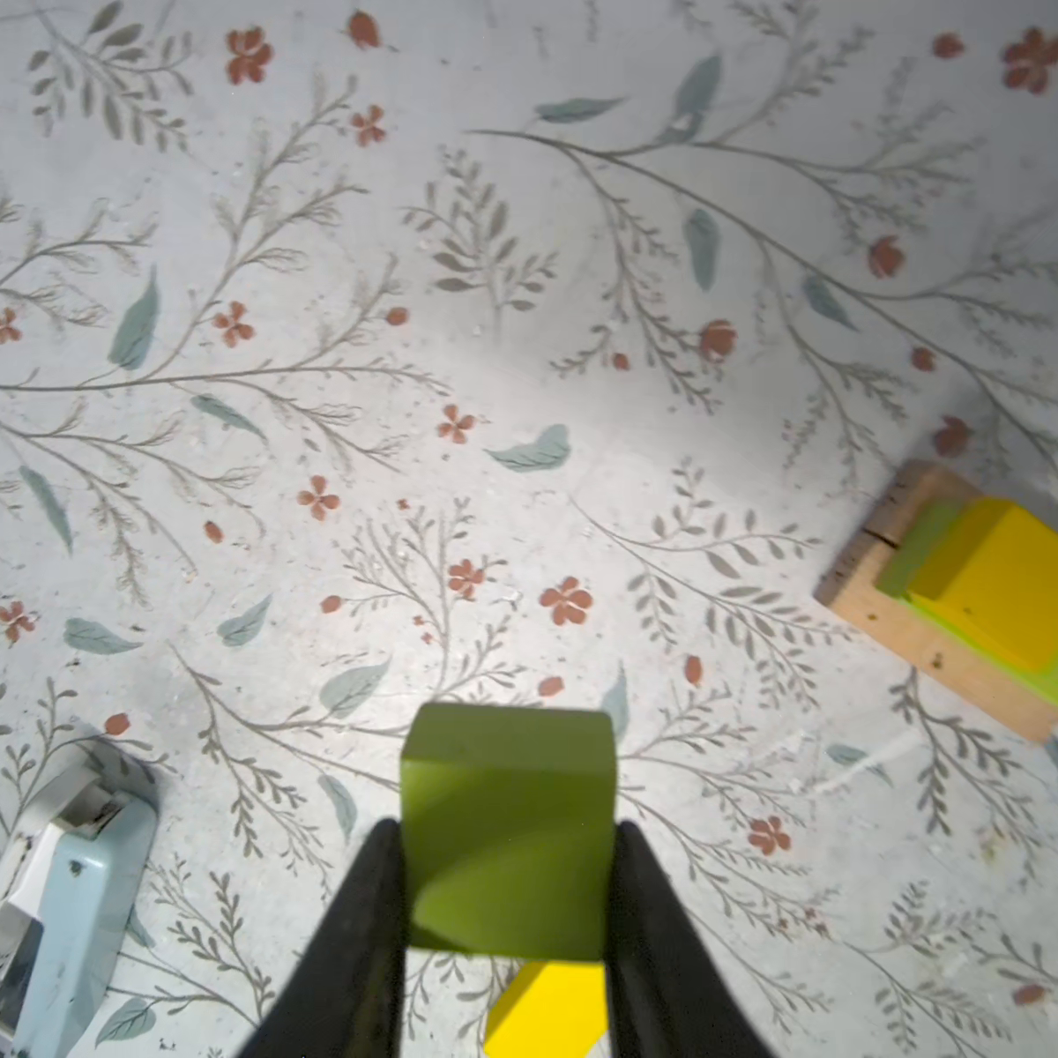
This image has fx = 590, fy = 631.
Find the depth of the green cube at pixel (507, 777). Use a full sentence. The z-distance from the camera to the green cube at pixel (507, 777) is 0.080 m.
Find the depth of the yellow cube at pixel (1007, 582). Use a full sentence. The z-distance from the camera to the yellow cube at pixel (1007, 582) is 0.146 m.
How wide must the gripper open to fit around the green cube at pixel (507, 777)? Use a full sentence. The real width of the green cube at pixel (507, 777) is roughly 0.030 m.
